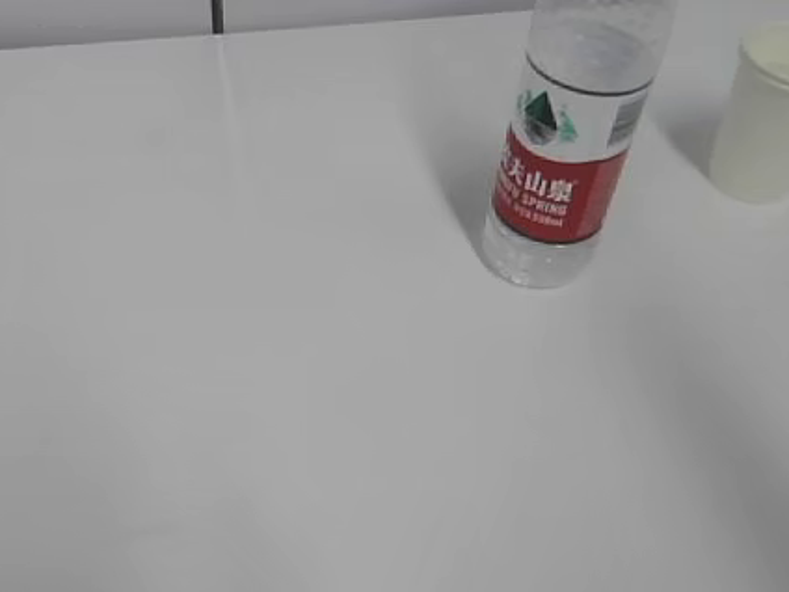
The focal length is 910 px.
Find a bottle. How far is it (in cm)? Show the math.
Position in the image: (562, 157)
Opposite edges: (511, 122), (628, 150)
Size in pixels = √((628 - 511)² + (150 - 122)²) = 120 px
Real size ≈ 5.7 cm
Distance = focal length × real size / size in pixels = 910 × 5.7 / 120 = 43.2 cm
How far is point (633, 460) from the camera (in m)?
0.43
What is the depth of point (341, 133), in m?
0.60
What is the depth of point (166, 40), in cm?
66.7
